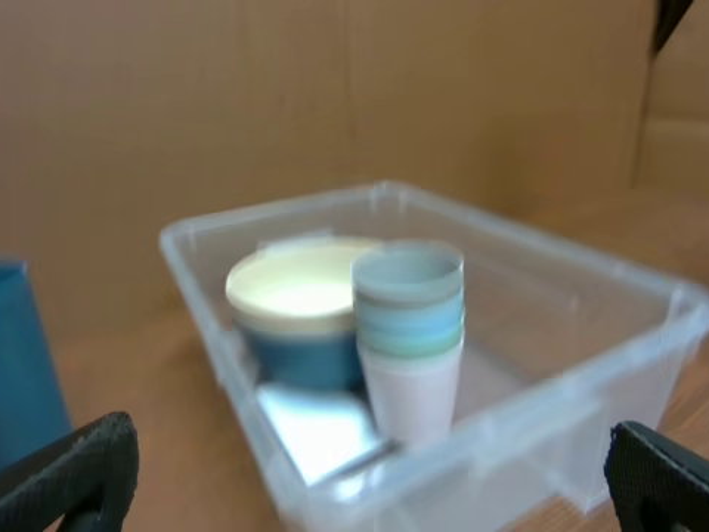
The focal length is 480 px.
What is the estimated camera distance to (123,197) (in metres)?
0.552

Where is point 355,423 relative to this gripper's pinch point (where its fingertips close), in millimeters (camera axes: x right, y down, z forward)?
(-2, 94, 296)

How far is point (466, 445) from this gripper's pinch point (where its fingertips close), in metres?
0.119

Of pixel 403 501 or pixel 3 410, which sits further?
pixel 3 410

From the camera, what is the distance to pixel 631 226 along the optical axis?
0.769 meters

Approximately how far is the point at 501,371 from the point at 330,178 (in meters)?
0.358

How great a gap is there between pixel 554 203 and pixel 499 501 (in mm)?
763

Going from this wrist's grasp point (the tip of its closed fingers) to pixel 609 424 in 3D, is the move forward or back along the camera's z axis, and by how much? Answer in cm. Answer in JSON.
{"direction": "forward", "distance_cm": 16.9}

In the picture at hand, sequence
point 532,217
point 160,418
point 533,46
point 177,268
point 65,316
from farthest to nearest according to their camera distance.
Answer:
point 532,217 → point 533,46 → point 65,316 → point 160,418 → point 177,268

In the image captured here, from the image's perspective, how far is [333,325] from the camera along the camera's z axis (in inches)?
14.78

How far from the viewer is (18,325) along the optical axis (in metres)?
0.312

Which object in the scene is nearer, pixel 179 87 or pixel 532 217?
pixel 179 87

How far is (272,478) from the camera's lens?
190mm

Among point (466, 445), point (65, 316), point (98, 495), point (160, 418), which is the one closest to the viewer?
point (98, 495)

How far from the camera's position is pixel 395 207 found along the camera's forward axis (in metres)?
0.566

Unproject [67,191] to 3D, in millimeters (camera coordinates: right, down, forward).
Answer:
(-307, -80, 525)

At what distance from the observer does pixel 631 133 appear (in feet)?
3.160

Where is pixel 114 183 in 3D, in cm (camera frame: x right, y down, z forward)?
(-26.6, -9.1, 54.3)

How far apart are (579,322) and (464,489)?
198 mm

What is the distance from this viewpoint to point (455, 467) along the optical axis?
20.9 cm

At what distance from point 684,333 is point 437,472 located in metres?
0.165

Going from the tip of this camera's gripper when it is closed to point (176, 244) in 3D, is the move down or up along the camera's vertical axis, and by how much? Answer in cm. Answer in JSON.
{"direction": "up", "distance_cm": 5.5}

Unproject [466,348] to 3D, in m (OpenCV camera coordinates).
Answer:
(0.114, 0.084, 0.485)

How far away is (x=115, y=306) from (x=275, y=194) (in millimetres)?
237

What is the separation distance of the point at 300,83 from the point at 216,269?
0.265m

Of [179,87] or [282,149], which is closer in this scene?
[179,87]

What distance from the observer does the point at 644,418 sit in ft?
0.940
